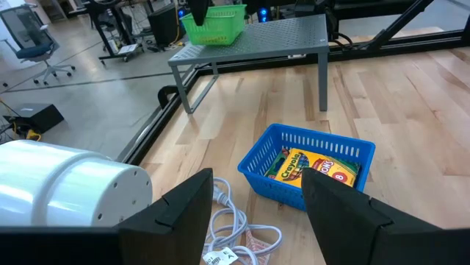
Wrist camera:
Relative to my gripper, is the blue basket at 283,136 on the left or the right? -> Right
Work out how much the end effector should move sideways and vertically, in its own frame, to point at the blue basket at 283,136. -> Right 0.063 meters, then down 0.078 meters
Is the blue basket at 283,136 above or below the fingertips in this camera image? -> Above
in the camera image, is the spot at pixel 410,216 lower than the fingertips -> Yes
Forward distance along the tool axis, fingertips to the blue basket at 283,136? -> 0.263 meters
